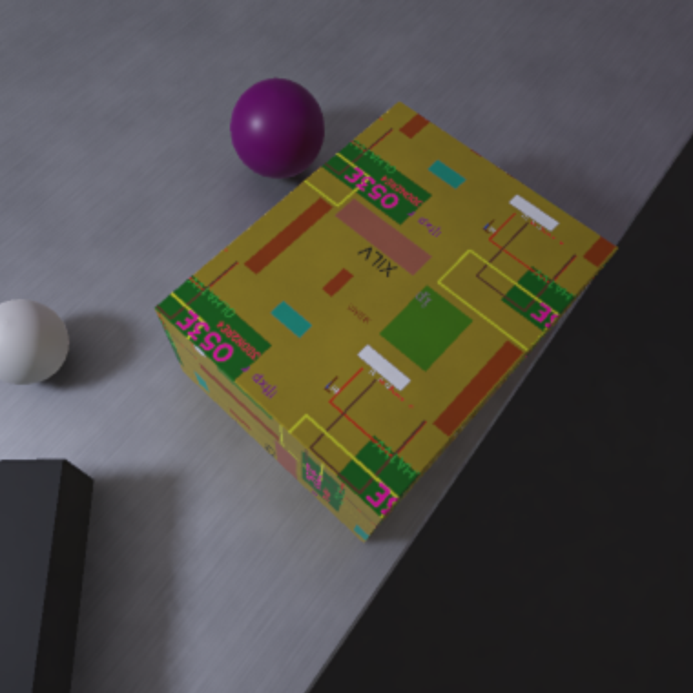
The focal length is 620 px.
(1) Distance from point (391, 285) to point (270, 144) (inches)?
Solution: 5.9
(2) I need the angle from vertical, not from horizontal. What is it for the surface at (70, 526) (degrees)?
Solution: 0
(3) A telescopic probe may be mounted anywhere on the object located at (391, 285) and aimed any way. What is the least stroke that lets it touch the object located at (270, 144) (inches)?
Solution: 1.6
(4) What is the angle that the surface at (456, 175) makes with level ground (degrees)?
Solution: 0
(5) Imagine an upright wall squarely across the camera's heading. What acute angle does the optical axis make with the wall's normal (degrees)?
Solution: 65
